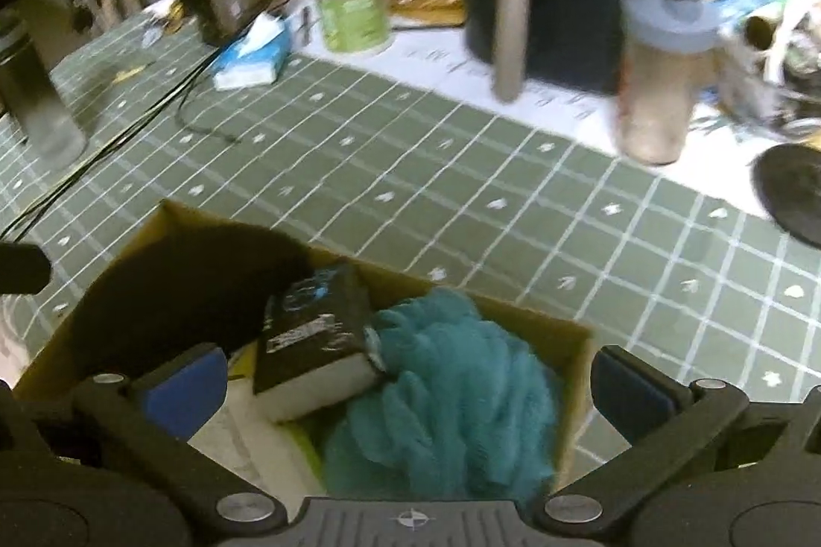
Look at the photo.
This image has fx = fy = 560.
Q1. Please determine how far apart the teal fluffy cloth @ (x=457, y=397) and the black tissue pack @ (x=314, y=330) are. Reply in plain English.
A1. approx 6.6 centimetres

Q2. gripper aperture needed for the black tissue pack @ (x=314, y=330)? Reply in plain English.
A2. Roughly 5.2 centimetres.

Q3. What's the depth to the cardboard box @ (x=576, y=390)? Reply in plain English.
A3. About 20.7 centimetres from the camera.

